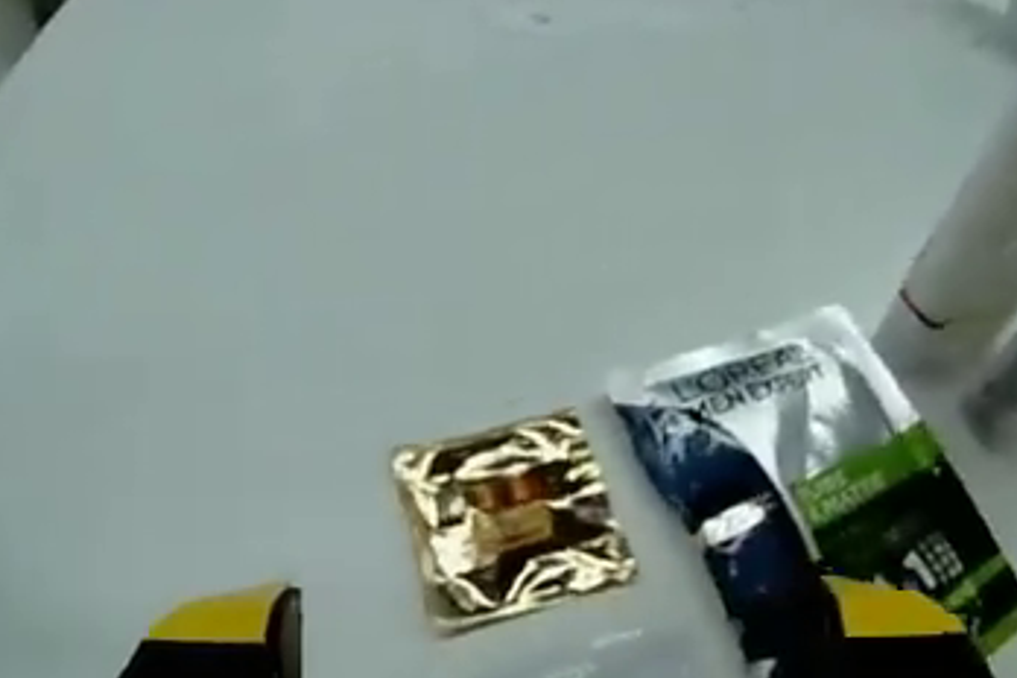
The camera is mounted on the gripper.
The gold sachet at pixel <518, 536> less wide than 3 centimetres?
Nope.
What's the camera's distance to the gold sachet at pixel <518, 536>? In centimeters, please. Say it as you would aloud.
Eighteen centimetres.
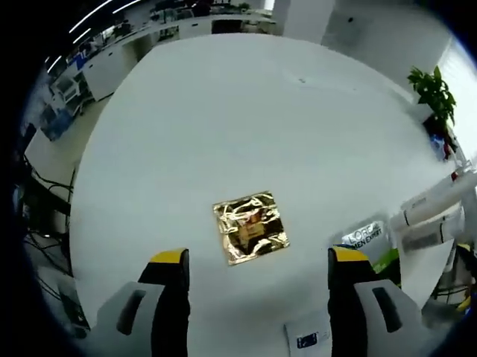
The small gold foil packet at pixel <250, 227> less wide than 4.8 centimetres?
Nope.
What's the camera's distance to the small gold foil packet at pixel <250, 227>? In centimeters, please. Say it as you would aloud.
Fifteen centimetres.
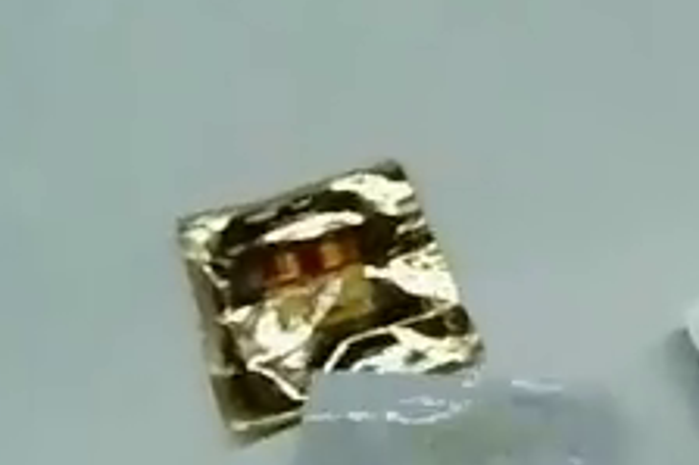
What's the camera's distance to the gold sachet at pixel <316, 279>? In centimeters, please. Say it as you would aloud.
Sixteen centimetres.
